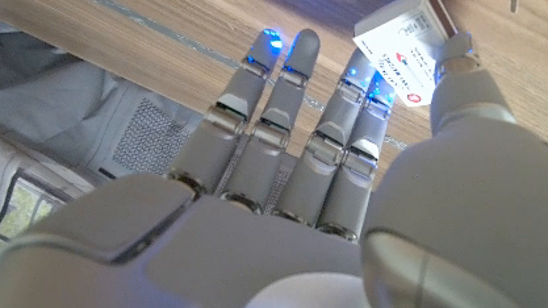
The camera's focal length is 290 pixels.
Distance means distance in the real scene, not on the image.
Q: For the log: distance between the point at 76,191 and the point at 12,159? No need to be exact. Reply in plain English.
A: ~8 centimeters
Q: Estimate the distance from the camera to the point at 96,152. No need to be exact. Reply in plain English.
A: The camera is 51 centimeters from the point at 96,152.
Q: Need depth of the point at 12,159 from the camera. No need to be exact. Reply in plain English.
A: Its depth is about 45 centimeters.
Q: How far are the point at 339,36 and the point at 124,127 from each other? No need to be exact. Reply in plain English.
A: About 44 centimeters, straight-line.
